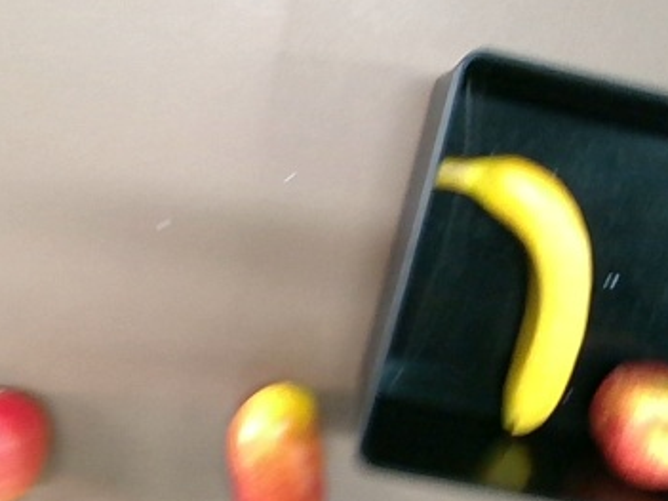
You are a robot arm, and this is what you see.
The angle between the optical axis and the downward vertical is 13 degrees.
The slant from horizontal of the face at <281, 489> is 10 degrees.
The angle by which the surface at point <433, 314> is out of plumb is 89 degrees.
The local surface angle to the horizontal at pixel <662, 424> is 19 degrees.
